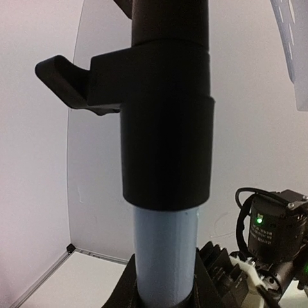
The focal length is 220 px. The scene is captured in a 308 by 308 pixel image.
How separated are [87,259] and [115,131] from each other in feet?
1.306

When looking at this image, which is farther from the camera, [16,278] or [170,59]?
[16,278]

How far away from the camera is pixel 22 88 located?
15.81 inches

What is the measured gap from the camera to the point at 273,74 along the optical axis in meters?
0.489

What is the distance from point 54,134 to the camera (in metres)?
0.549

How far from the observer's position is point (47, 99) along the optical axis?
0.497m

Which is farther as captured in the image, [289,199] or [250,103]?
[250,103]

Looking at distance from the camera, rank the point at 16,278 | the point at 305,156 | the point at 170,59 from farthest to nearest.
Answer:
the point at 305,156
the point at 16,278
the point at 170,59

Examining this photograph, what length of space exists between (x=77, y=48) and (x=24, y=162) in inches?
14.41

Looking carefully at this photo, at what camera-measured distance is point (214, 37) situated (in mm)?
506

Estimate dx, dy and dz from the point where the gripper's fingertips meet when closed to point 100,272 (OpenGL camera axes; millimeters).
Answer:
(-160, -284, -454)

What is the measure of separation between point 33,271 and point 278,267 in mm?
558

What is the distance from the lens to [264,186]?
1.750ft

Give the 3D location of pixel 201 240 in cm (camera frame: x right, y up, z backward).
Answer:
(13.5, -24.9, -58.6)

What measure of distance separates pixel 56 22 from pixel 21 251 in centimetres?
57.8

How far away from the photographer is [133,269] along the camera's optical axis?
7.7 cm

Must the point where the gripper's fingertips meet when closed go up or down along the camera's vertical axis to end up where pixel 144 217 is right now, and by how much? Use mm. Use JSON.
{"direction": "up", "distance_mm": 34}

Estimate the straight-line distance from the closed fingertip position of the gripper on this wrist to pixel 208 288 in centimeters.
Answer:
3.4

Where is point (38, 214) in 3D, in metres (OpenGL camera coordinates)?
(-0.298, -0.156, -0.498)

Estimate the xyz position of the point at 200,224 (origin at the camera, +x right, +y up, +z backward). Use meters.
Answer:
(0.129, -0.199, -0.581)

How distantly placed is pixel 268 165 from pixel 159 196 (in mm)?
559

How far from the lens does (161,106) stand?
5.2cm

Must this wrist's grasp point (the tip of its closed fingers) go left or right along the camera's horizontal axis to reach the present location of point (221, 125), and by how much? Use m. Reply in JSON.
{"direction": "right", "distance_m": 0.165}

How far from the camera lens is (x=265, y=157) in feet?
1.718

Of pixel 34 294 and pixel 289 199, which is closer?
pixel 289 199

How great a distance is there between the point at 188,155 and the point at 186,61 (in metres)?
0.023

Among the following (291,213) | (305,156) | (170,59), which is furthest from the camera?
(305,156)
